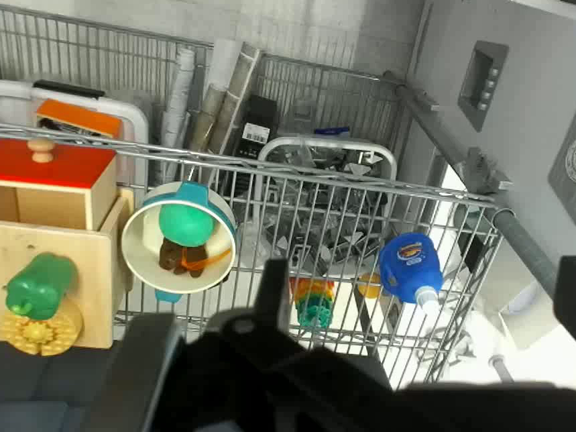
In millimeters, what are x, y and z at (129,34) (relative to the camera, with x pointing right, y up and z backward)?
(-334, 386, -1092)

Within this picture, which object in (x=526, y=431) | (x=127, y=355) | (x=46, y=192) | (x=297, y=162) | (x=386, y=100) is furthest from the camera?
(x=386, y=100)

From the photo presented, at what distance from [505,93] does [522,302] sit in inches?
14.38

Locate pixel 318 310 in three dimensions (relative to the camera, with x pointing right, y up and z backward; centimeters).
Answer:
(8.0, -24.2, -124.7)

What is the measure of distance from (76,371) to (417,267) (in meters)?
0.418

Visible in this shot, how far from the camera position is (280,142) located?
103.5 cm

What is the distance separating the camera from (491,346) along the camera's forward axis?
92.9cm

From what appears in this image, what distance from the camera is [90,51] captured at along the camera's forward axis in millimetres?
1114

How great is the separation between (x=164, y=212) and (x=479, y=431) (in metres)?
0.506

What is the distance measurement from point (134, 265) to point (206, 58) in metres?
0.648

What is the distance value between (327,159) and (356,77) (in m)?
0.220

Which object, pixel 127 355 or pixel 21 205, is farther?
pixel 21 205

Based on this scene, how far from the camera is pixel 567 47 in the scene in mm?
545

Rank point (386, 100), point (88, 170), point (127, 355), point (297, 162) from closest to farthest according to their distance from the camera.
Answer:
point (127, 355) → point (88, 170) → point (297, 162) → point (386, 100)

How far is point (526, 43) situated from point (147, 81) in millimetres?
812

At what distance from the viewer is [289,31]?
46.60 inches

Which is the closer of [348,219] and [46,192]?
[46,192]

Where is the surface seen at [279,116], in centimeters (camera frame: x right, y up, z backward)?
(-1.6, 22.4, -111.6)

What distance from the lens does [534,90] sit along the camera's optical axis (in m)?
0.606

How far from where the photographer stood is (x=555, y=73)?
563 mm

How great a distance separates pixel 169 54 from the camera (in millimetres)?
1111

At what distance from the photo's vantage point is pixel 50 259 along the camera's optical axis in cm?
49.4

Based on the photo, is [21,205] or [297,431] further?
[21,205]
